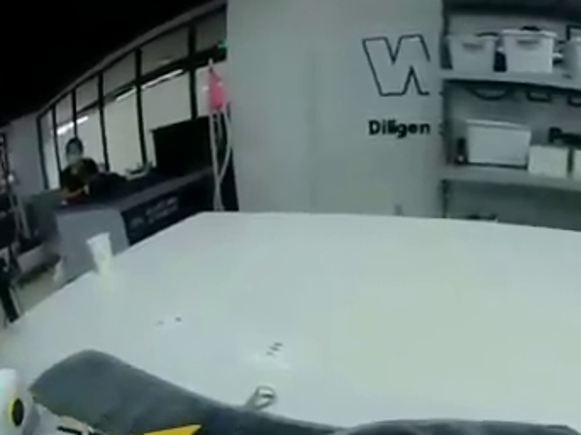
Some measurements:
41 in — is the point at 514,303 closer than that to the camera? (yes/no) yes
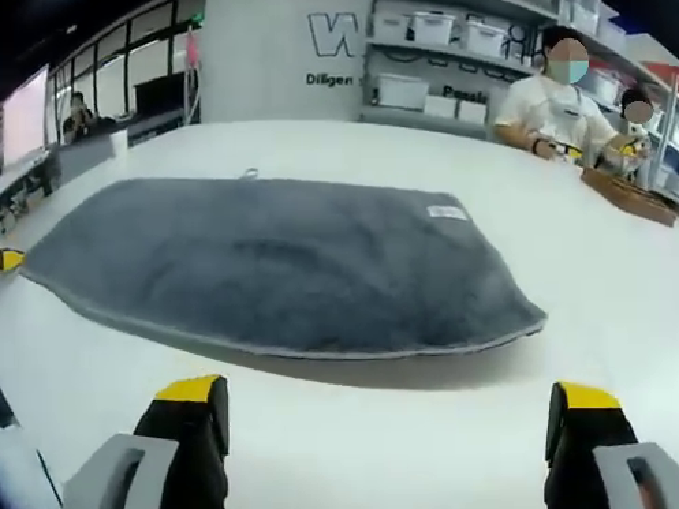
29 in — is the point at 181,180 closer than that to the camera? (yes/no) yes
